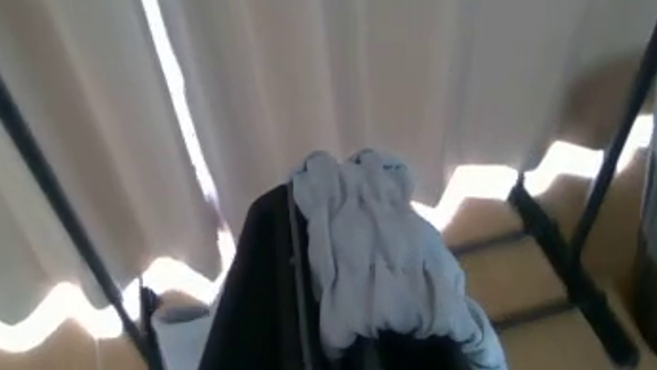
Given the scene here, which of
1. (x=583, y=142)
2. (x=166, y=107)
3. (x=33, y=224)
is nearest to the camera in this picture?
(x=166, y=107)

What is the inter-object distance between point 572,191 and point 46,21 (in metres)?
1.000

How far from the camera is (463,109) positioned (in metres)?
1.121

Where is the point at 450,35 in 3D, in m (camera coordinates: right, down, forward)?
(0.179, -0.221, 0.969)

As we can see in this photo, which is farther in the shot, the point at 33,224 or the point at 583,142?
the point at 583,142

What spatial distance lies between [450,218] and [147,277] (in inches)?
23.83

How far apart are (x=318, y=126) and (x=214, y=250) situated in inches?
12.17

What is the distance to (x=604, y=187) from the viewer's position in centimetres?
99.5

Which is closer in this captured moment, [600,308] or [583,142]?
[600,308]

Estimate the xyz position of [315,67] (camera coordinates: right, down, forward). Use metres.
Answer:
(-0.021, -0.171, 0.934)

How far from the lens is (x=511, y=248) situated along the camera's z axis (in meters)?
1.204

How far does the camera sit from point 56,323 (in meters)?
1.147

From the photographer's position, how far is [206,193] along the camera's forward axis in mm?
1028

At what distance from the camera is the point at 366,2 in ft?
2.973

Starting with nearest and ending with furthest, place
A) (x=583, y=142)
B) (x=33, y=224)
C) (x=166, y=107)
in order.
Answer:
(x=166, y=107) < (x=33, y=224) < (x=583, y=142)

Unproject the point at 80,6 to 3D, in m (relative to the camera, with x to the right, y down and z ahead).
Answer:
(-0.309, -0.223, 0.770)

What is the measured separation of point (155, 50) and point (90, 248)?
271 mm

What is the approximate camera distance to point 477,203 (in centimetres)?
127.8

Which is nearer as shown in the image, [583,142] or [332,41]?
[332,41]

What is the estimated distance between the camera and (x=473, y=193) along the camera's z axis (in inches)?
50.42

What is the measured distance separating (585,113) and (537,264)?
295mm

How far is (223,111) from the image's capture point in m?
0.933

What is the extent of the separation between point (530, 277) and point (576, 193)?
0.222 m
